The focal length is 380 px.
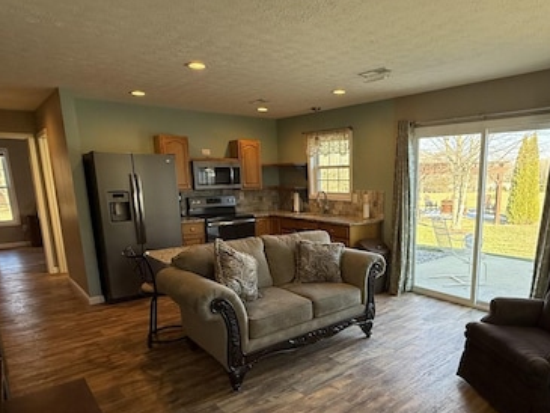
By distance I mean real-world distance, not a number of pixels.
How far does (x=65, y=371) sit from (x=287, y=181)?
4.47 metres

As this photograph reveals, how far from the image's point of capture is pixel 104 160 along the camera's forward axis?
4827 mm

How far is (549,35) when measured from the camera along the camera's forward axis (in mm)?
2490

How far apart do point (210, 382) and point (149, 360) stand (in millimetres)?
700

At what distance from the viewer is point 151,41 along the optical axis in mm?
3031

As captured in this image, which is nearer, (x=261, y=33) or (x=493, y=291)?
(x=261, y=33)

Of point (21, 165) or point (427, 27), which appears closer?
point (427, 27)

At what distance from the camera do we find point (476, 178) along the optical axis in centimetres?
396

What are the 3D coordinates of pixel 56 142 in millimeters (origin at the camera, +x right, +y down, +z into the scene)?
(-2536, -712, 5366)

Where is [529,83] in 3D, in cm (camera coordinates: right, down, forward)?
(246, -118, 341)

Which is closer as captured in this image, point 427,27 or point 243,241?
point 427,27

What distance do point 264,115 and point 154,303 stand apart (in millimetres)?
3756

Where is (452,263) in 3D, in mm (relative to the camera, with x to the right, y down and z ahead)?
(2340, 736, 4579)

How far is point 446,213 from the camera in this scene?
438cm

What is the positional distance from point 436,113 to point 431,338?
8.45ft

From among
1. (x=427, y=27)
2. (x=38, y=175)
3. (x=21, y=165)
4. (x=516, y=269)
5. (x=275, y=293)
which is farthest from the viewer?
(x=21, y=165)

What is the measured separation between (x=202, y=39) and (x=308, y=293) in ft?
6.70

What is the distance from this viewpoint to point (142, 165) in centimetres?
504

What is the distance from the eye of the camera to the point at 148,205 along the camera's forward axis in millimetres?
5071

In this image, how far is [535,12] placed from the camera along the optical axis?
85.3 inches

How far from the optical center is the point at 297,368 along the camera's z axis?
2.93 m

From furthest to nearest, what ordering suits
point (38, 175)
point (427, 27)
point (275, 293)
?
point (38, 175) → point (275, 293) → point (427, 27)

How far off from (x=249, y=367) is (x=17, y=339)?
2536 mm
